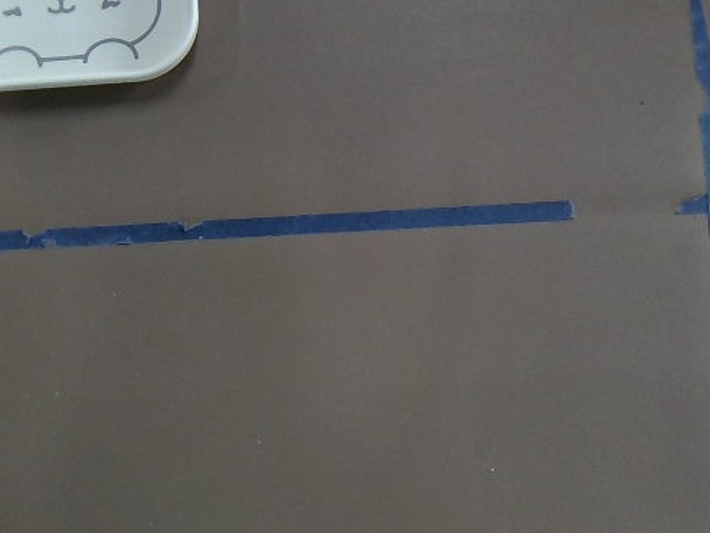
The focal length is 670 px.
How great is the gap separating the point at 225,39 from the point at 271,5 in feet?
0.10

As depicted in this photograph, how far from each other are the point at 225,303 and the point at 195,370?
0.120 ft

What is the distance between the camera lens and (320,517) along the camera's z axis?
0.33 m

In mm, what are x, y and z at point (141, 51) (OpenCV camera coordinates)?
(-110, -111, 336)

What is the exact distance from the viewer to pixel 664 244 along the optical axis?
1.090 feet

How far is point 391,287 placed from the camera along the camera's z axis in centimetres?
33.4

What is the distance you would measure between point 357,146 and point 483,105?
2.63 inches

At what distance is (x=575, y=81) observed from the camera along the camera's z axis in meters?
0.34

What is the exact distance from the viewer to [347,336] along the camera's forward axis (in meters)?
0.33

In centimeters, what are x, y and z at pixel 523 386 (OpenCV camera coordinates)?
(8.3, 5.9, 33.1)

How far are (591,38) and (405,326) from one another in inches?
6.86

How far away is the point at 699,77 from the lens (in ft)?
1.10

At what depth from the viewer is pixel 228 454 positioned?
332 mm

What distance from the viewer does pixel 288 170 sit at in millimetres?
336

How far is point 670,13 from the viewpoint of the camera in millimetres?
336

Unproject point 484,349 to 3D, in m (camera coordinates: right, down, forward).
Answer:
(0.064, 0.041, 0.332)

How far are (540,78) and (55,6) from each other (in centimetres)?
25.3

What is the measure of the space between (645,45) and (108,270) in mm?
295
